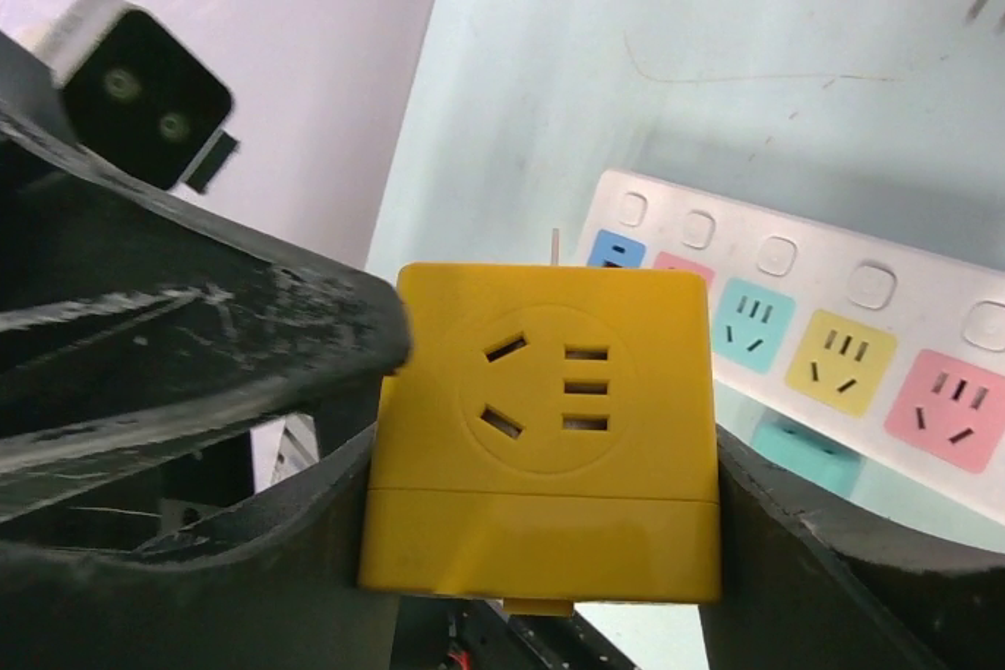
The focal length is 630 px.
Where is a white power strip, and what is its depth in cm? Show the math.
Position in the image: (970, 372)
Opposite edges: (853, 447), (907, 248)
Size in pixels = √((907 - 853)² + (447 - 248)²) = 206 px
True size ≈ 7.6 cm
Depth = focal length × true size / size in pixels = 630 × 7.6 / 206 = 23.2 cm
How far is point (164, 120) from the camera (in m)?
0.190
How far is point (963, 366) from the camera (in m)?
0.215
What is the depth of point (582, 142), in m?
0.392
